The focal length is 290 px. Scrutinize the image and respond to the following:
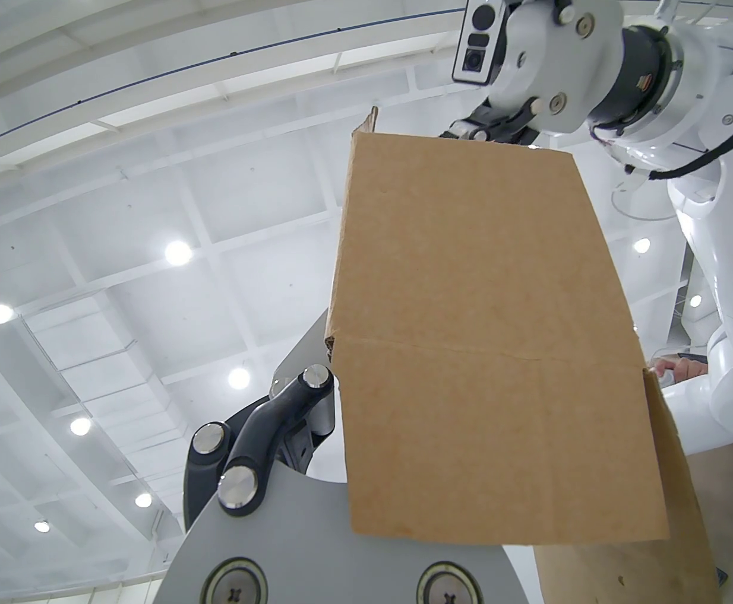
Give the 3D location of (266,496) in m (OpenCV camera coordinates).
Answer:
(-0.022, 0.042, 0.060)

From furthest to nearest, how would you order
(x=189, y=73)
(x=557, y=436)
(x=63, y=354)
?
(x=63, y=354)
(x=189, y=73)
(x=557, y=436)

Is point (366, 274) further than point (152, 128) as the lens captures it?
No

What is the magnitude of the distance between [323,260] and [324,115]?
4.832 ft

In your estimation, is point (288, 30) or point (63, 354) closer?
point (288, 30)

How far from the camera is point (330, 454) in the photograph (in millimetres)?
4647

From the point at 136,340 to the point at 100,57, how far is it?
9.319ft

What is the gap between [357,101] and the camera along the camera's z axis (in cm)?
262.6

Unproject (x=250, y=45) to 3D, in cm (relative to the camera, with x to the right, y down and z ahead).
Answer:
(-96.2, -211.1, 215.4)

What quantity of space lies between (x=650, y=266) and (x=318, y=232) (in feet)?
14.043

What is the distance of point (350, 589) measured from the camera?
4.8 centimetres

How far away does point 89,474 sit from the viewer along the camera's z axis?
3.381 meters

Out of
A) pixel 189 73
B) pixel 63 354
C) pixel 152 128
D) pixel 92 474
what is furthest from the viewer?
pixel 92 474

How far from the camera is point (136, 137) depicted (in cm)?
238.2

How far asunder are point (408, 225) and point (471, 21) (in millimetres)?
240

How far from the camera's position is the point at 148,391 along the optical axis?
11.406 feet

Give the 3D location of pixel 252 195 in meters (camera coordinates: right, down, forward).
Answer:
(-1.181, -1.054, 2.779)

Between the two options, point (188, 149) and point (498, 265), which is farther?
point (188, 149)

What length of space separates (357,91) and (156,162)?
2002mm

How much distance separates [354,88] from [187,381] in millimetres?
3976

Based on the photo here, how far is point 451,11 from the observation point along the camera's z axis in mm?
2305

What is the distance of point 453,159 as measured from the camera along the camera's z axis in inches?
3.88

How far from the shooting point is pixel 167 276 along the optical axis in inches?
118.14
